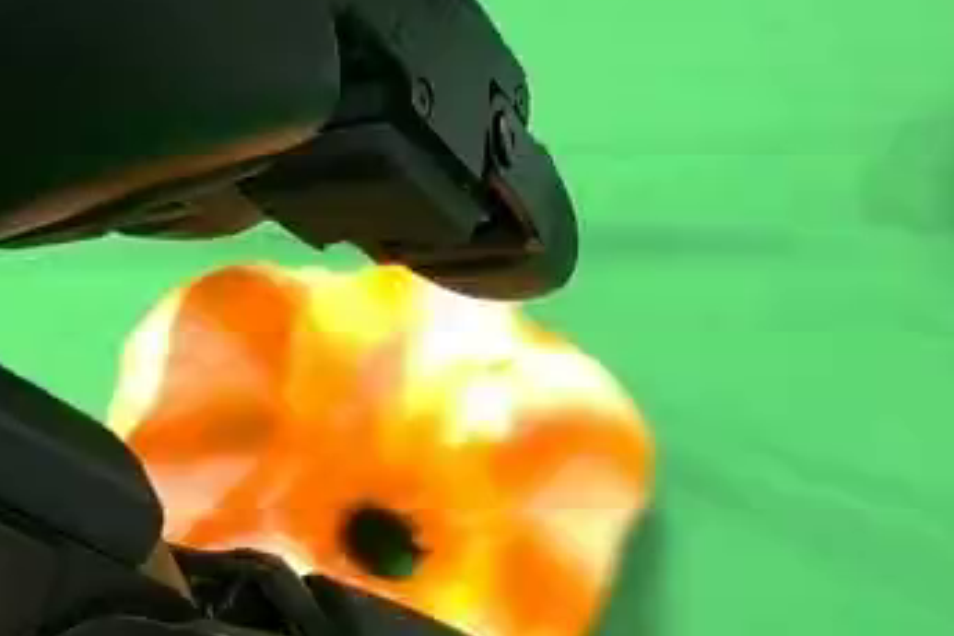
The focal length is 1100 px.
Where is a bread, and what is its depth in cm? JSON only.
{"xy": [385, 460], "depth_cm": 20.1}
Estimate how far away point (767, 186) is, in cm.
31.5
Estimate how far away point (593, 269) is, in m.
0.293
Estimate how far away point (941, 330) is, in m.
0.244
